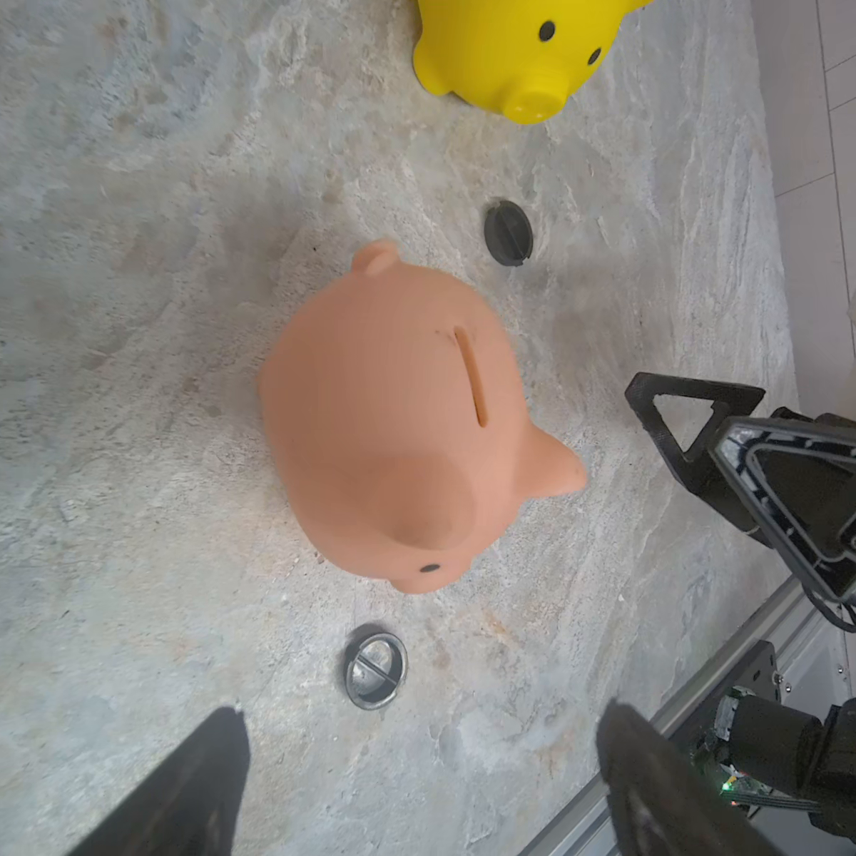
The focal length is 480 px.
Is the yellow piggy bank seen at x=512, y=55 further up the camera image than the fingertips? yes
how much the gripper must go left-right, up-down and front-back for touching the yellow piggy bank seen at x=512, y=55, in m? 0.041 m to the right, 0.143 m up, 0.223 m forward
